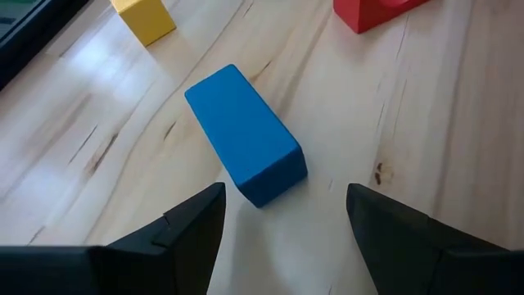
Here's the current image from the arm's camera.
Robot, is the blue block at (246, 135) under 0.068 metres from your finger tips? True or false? True.
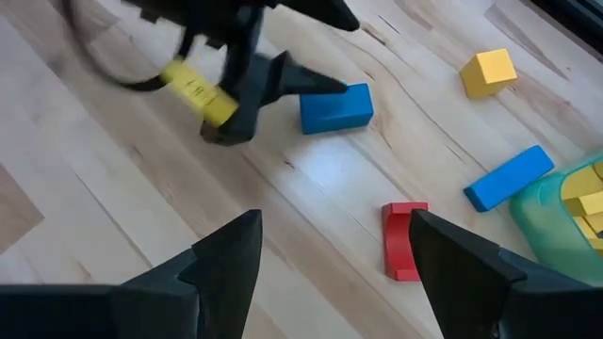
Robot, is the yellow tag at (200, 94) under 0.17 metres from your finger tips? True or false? True.
